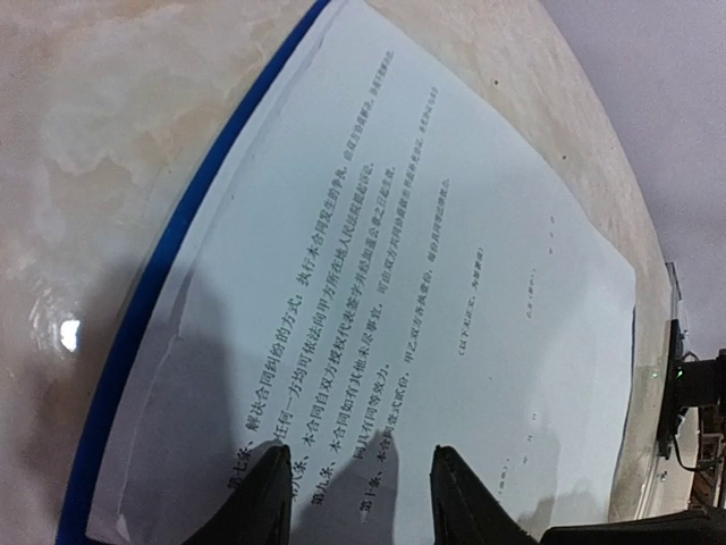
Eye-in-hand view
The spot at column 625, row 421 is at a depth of 25.8 cm.
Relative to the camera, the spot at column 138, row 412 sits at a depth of 7.8 cm.
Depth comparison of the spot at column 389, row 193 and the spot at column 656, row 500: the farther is the spot at column 656, row 500.
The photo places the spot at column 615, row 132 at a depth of 40.1 cm.
